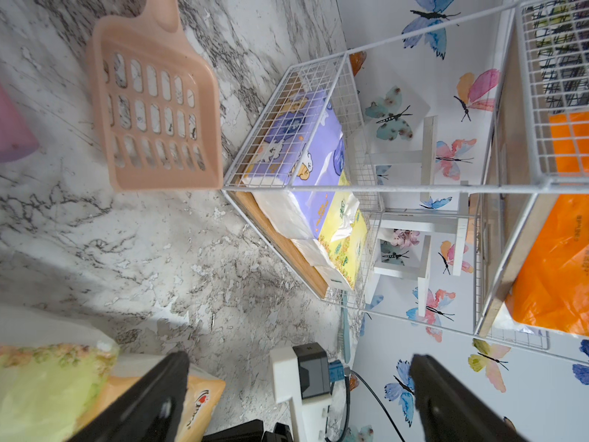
Prompt: Which is nearer to us in this shot, pixel <41, 50> or pixel <250, 230>?
Response: pixel <41, 50>

Prompt: From the camera, how far is pixel <104, 112>?
Response: around 14.6 centimetres

Prompt: Pixel <228, 367> is less than 50 centimetres from camera, true? (Y/N)
Response: Y

Prompt: From this vantage point, how far off is pixel <385, 110>?
Response: around 61.4 centimetres

Prompt: Which object has the greater depth, pixel <54, 344> or pixel <519, 403>?
Response: pixel <519, 403>

Prompt: Estimate the distance that separates pixel <54, 344> and pixel <385, 110>.
Response: around 67.6 centimetres

